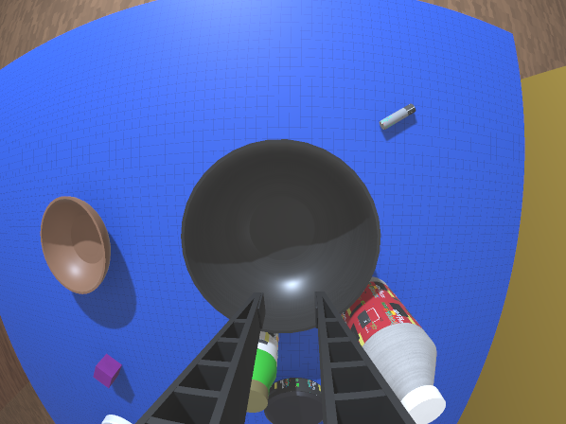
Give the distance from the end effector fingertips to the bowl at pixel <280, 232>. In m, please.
0.155m.
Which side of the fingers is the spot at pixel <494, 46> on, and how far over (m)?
Right by 0.266m.
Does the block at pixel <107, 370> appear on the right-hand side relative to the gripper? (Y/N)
N.
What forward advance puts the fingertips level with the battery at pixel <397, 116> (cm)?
16.5cm.
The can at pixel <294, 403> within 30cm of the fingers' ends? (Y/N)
Y.
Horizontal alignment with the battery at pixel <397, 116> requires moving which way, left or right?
Right.
